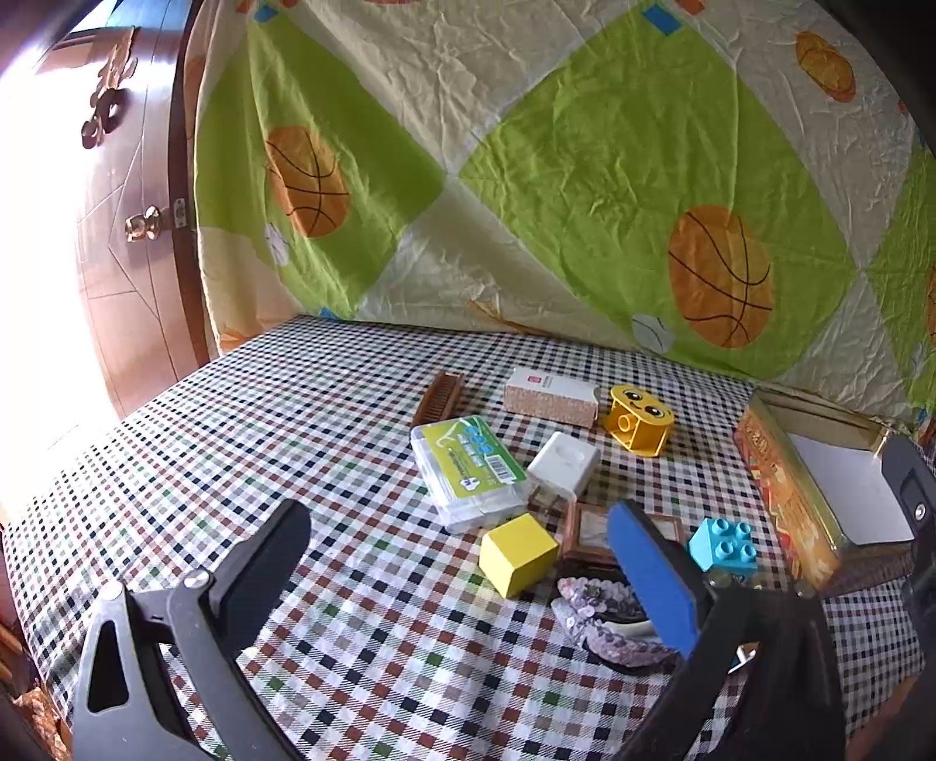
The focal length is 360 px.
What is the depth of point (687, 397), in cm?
33.2
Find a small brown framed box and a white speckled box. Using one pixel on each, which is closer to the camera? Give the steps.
Small brown framed box: pixel (592, 530), depth ≈ 17.6 cm
White speckled box: pixel (551, 395), depth ≈ 28.1 cm
Depths: 17.6 < 28.1
Closer to the camera: small brown framed box
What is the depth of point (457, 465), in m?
0.209
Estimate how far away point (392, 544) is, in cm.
18.7
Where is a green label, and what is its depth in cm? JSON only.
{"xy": [469, 468], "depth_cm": 20.7}
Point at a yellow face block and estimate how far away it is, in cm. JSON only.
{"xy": [637, 420], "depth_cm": 24.9}
